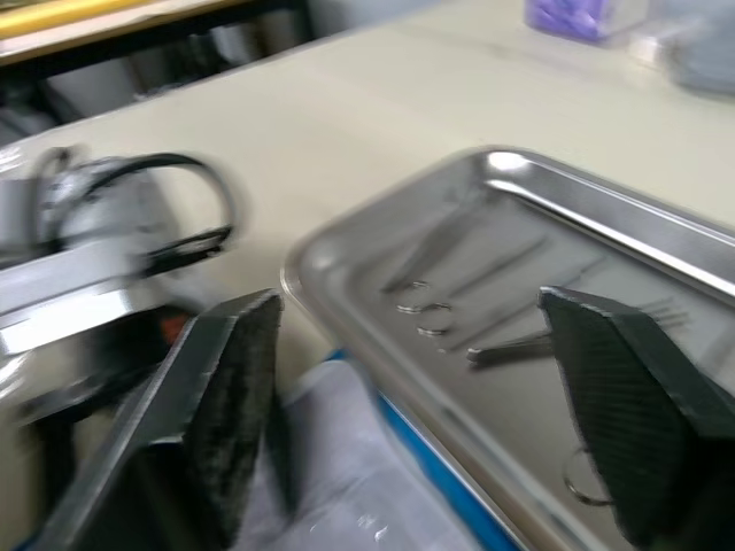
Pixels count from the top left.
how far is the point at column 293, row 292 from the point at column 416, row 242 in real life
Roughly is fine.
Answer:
~4 in
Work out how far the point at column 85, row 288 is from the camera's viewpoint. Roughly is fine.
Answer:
~7 in
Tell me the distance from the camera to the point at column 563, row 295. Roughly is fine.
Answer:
~4 in
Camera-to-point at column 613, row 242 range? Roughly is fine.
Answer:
~12 in
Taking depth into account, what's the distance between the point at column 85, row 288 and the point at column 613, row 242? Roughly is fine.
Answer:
~12 in
